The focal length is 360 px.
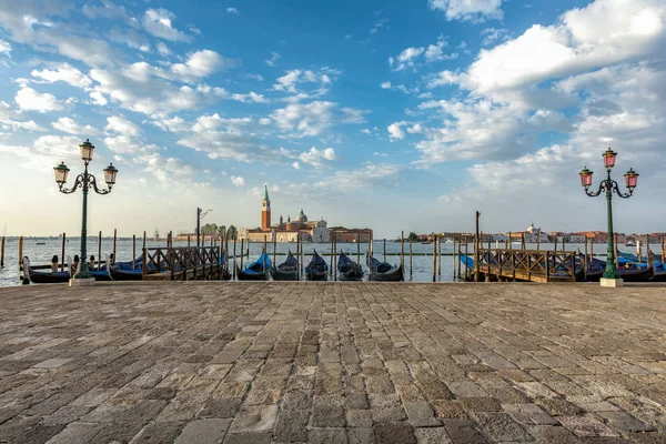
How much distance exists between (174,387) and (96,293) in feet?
24.4

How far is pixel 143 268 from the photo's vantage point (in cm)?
1299

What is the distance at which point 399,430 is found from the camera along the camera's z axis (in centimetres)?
228

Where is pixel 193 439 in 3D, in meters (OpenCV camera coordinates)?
(-0.84, 1.31, 2.20)

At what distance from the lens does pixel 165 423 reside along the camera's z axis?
2387 mm

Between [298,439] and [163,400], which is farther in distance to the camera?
[163,400]

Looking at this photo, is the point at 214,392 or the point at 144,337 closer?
the point at 214,392

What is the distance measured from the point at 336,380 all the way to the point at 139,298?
6.69 meters

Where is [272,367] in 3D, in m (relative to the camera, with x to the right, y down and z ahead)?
(-0.57, 1.39, 3.46)

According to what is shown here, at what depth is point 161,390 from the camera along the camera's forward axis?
294 cm

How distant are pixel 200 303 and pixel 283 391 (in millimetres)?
5077

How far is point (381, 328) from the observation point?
17.0ft

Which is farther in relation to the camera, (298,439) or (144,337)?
(144,337)

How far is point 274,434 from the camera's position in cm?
223

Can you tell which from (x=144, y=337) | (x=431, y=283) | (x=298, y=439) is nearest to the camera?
(x=298, y=439)

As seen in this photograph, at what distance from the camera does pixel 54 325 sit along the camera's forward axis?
5.29m

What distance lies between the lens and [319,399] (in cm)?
276

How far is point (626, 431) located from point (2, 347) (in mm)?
5927

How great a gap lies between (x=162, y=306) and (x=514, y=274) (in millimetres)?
15188

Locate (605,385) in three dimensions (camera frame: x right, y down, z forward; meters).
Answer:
(2.28, 1.37, 3.04)

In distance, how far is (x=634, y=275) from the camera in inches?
664

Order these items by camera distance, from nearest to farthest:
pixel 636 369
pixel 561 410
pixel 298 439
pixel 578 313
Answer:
pixel 298 439
pixel 561 410
pixel 636 369
pixel 578 313

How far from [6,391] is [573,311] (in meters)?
7.87
